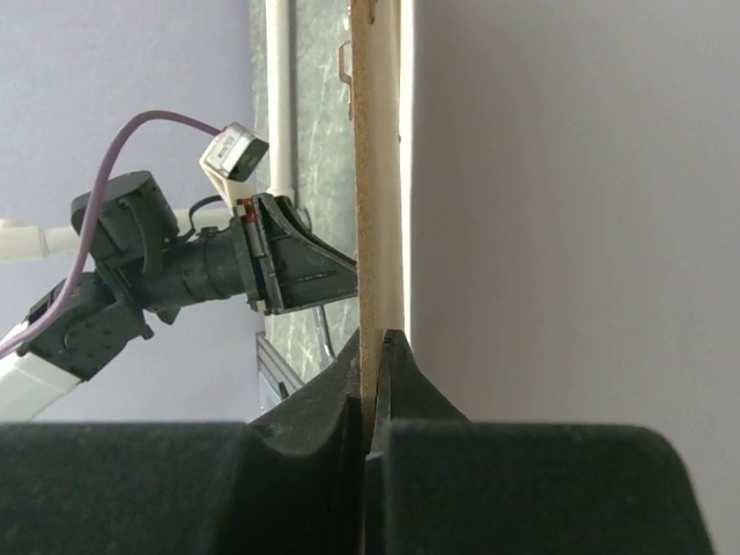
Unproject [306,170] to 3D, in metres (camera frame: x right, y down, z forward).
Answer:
(-0.073, -0.125, 0.592)

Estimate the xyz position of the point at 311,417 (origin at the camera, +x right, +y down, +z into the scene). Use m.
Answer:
(-0.009, 0.023, 0.082)

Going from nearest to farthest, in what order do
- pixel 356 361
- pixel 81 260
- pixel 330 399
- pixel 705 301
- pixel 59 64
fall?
pixel 330 399, pixel 356 361, pixel 705 301, pixel 81 260, pixel 59 64

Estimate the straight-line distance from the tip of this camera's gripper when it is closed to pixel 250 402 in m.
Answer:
0.83

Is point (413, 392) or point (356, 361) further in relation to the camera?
point (356, 361)

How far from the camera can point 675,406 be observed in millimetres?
217

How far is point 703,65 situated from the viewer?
0.19 m

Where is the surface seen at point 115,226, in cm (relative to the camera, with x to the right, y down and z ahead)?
(-19.5, -4.0, 39.5)

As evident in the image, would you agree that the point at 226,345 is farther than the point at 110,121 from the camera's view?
Yes

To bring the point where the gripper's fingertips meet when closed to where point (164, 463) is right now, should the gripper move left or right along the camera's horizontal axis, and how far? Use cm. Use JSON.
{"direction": "left", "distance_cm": 1.6}

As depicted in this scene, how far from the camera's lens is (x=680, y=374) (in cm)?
21.4

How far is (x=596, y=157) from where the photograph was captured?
0.23 m

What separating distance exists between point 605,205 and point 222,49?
2.233ft

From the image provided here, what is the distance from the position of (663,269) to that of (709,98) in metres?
0.07

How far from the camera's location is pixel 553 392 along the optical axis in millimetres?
260

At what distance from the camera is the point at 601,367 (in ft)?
0.79

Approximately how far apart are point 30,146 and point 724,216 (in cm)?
77.1

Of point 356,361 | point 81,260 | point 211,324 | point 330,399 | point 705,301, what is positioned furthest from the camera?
point 211,324

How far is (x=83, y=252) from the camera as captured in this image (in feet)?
1.31

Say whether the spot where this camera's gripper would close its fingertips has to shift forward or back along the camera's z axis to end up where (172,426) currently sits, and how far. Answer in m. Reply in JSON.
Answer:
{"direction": "back", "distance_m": 0.115}

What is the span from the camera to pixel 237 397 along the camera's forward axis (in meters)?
0.91

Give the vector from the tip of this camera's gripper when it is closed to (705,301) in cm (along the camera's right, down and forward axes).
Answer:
(13.8, -0.8, 5.2)

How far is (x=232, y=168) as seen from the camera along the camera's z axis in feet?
1.35

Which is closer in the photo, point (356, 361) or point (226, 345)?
point (356, 361)

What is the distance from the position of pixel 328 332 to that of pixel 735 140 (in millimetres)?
469

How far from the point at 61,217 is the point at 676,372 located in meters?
0.76

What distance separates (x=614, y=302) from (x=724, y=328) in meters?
0.05
